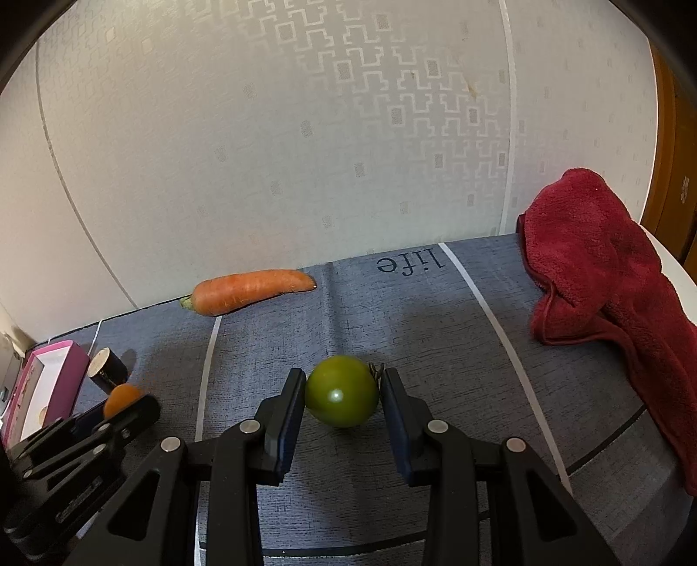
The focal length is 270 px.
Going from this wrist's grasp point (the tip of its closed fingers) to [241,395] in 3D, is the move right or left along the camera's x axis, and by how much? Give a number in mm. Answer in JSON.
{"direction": "left", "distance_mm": 63}

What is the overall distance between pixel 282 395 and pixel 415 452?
0.052 meters

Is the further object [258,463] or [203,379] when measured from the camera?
[203,379]

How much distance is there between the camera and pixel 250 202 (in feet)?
0.593

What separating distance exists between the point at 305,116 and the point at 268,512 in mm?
229

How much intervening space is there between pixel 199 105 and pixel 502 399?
25.8cm

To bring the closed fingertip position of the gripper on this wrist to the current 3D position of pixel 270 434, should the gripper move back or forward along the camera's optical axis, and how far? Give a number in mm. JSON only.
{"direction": "back", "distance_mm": 56}

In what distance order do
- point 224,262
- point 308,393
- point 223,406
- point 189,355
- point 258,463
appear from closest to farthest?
point 258,463 < point 308,393 < point 223,406 < point 189,355 < point 224,262

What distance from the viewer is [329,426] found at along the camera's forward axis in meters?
0.126

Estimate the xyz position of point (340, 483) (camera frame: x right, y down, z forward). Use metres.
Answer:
(-0.001, 0.083, 0.104)

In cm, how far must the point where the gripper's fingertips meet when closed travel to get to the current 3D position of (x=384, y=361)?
3.1

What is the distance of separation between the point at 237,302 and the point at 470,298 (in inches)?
6.70

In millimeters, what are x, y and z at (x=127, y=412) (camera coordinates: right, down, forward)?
(-124, 63, 107)

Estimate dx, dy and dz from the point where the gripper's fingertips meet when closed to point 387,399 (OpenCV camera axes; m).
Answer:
(0.016, 0.002, -0.027)

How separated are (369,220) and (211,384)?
16.8 centimetres

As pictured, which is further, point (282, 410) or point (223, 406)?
point (223, 406)

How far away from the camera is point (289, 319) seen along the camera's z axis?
0.187m

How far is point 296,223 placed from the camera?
198 mm

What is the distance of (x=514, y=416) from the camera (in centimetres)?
11.0

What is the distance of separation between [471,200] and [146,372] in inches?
12.17

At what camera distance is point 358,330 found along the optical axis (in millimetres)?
170

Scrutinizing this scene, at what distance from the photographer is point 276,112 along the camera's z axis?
0.138m

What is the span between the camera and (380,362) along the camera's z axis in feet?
0.494

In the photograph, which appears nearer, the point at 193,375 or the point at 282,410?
the point at 282,410

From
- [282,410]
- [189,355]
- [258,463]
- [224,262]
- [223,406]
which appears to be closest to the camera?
[258,463]

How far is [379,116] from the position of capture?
0.486 ft

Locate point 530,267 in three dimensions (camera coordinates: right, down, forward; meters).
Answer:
(0.147, -0.028, 0.172)
